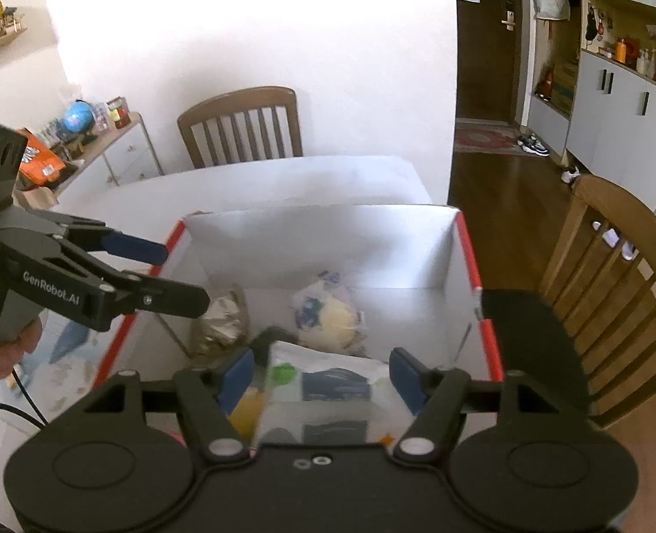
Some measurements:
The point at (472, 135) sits 91.7 in from the camera.
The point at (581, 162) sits 68.4 in from the camera.
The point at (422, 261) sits 12.8 in from the camera.
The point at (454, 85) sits 40.7 in from the camera.
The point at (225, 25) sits 35.2 in from the camera.
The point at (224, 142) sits 46.4 in from the camera.
